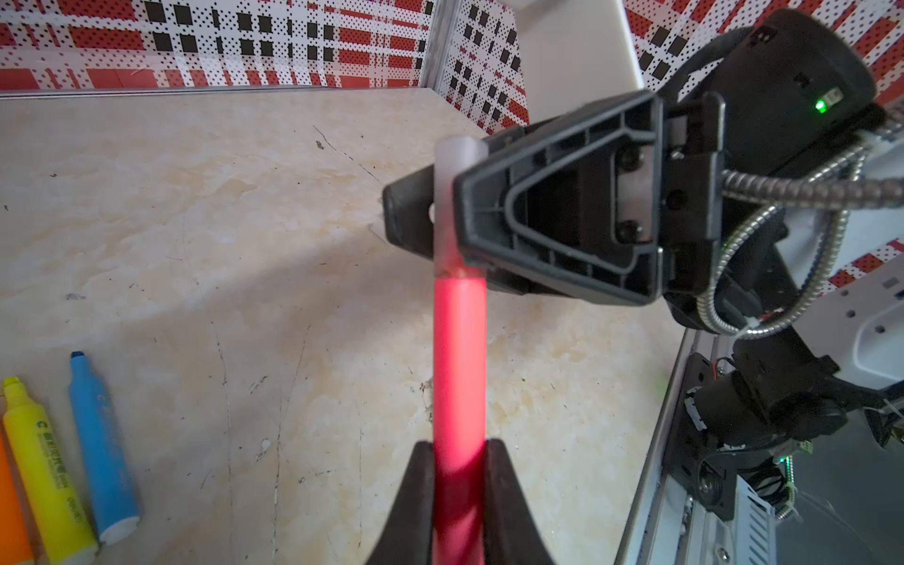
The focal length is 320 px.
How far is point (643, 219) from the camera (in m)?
0.103
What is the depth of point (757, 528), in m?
0.310
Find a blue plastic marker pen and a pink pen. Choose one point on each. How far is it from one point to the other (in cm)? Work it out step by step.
Blue plastic marker pen: at (114, 503), depth: about 17.5 cm
Pink pen: at (459, 285), depth: about 8.5 cm
Gap across the image: about 22.1 cm
Depth gap = 17.5 - 8.5 = 9.0 cm
Distance = sqrt(gap across the image^2 + depth gap^2) = sqrt(22.1^2 + 9.0^2) = 23.9 cm
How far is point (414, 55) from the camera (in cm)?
73.4
